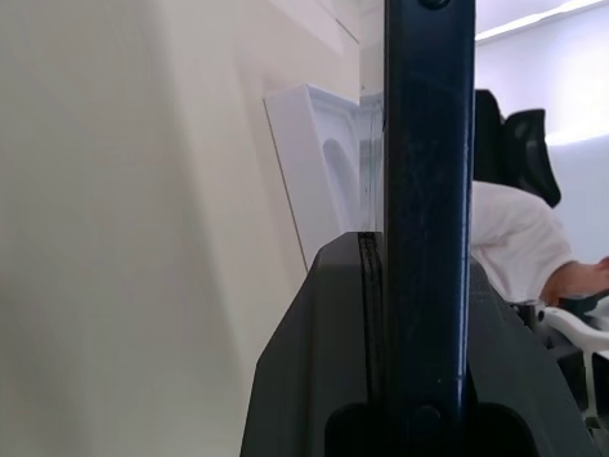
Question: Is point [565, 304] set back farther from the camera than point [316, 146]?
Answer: yes

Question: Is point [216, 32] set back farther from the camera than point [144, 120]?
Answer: yes

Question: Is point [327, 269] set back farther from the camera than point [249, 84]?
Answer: no

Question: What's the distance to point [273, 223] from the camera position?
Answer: 217 mm

